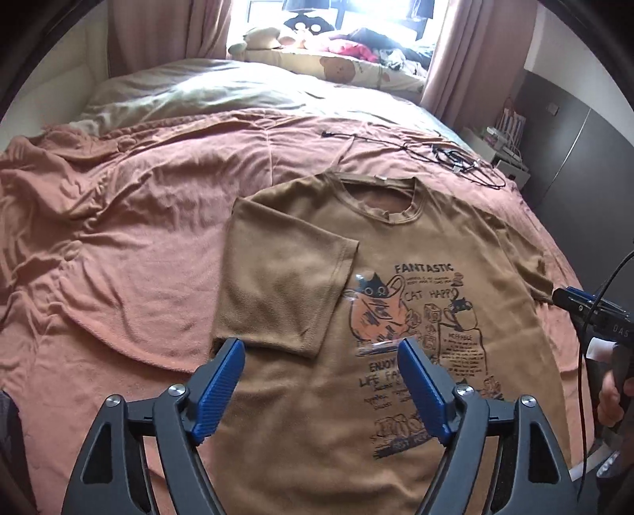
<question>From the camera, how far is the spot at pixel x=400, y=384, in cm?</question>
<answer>23.4 centimeters</answer>
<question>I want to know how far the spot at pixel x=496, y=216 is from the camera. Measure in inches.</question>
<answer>17.0 inches</answer>
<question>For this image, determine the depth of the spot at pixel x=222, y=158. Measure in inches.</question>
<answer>15.5 inches</answer>
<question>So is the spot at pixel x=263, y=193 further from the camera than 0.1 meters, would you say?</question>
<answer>Yes</answer>
